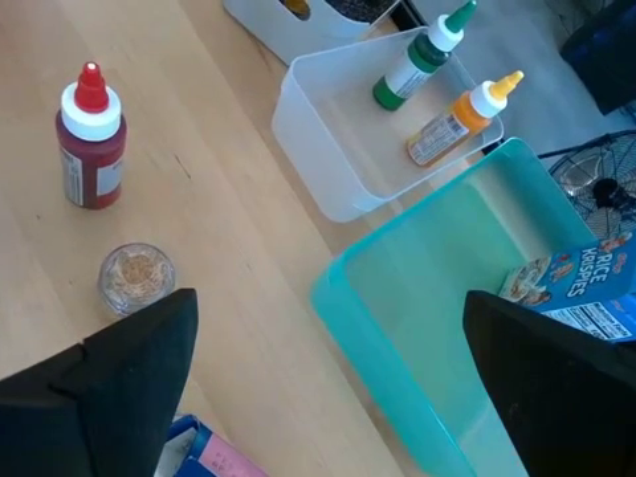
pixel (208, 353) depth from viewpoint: 28 cm
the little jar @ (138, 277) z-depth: 22 cm
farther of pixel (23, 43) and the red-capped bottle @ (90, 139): Pixel (23, 43)
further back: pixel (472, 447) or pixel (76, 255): Pixel (472, 447)
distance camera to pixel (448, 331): 38 cm
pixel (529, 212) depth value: 44 cm
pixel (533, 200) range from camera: 43 cm
